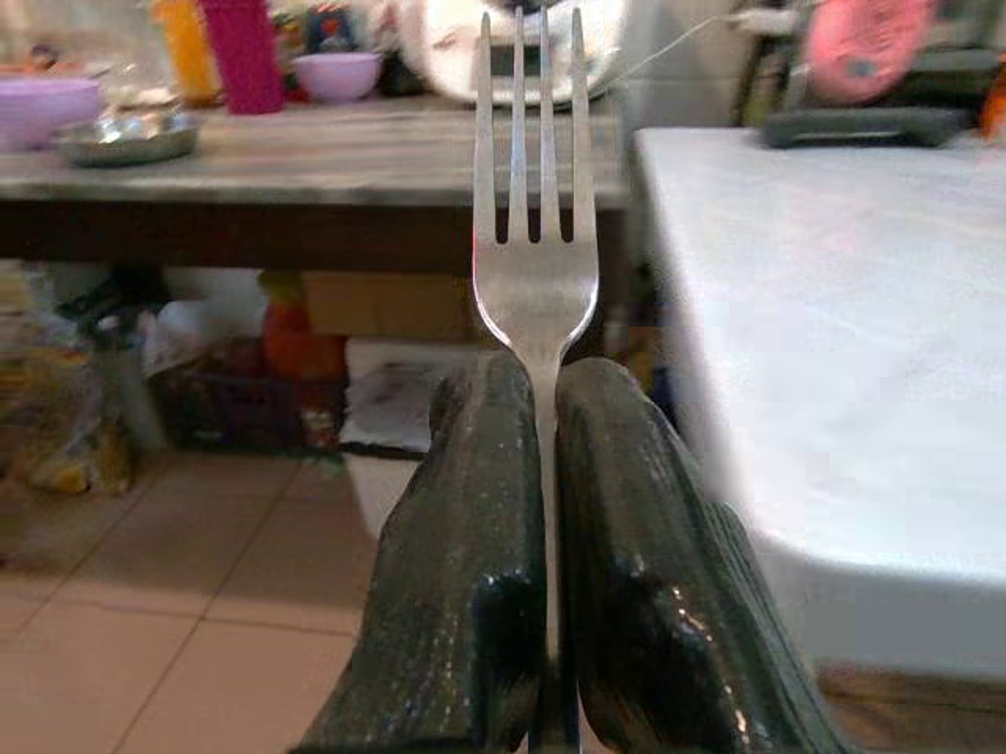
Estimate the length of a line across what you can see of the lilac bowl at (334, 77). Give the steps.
Real size ~ 12.2 cm
Edge pixels: (300, 80), (378, 75)
Apparent size = sqrt((378 - 300)**2 + (80 - 75)**2) = 78 px
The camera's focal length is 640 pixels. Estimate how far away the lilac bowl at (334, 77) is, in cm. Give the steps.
Depth = focal length * real size / apparent size = 640 * 12.2 / 78 = 100.1 cm
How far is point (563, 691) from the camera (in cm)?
7.0
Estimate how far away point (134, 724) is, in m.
0.88
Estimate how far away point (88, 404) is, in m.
1.19
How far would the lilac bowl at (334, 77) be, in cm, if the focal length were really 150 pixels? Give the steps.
Depth = focal length * real size / apparent size = 150 * 12.2 / 78 = 23.5 cm
